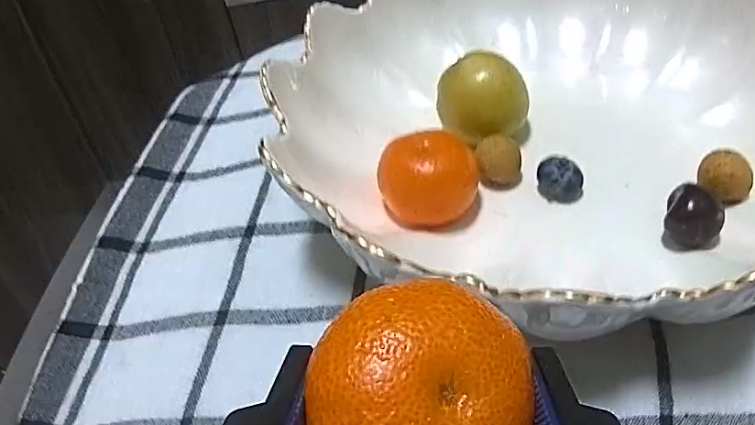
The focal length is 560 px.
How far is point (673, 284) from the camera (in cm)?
20.9
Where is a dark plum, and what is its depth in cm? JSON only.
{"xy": [694, 215], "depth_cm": 21.5}
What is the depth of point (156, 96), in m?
0.851
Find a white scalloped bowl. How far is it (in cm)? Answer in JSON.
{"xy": [749, 108], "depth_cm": 26.6}
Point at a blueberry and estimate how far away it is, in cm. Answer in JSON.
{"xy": [558, 179], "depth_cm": 25.0}
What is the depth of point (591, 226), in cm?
24.3
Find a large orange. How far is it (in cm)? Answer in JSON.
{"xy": [419, 406], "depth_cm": 8.9}
